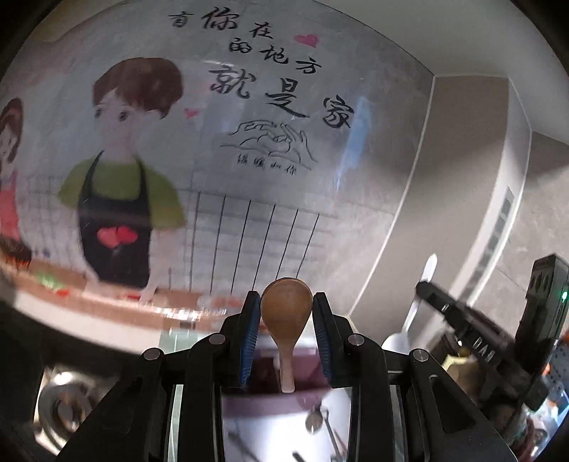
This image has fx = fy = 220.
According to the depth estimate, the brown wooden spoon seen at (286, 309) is 123 millimetres from the camera.
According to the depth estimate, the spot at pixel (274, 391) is 271 millimetres from the camera.
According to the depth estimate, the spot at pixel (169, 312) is 386 millimetres from the camera.
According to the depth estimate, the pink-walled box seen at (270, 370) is 312 millimetres from the camera.
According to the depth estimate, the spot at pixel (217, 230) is 345 millimetres from the camera.
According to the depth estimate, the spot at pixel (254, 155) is 306 millimetres from the camera.
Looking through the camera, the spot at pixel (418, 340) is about 330 millimetres away.
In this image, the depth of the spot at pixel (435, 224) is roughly 330 millimetres.
